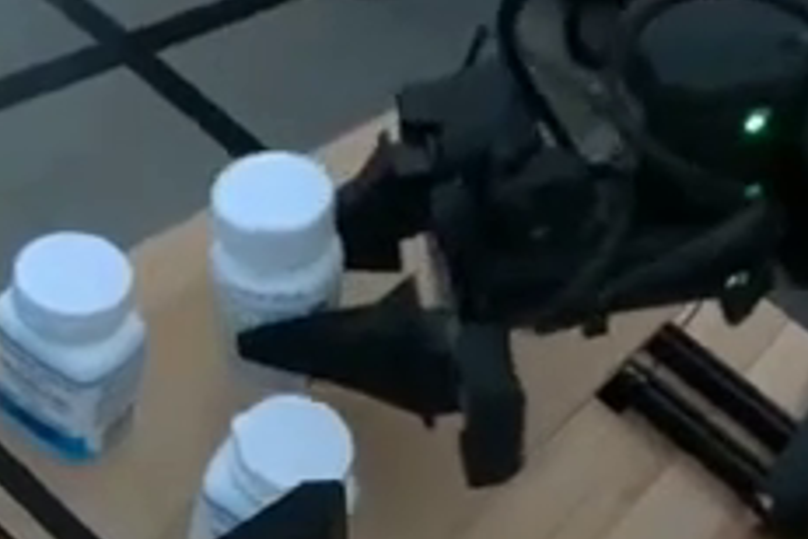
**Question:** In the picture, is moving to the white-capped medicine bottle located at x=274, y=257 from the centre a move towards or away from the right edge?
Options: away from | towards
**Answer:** away from

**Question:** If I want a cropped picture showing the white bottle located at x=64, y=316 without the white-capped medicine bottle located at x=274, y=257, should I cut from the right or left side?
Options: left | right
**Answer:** right

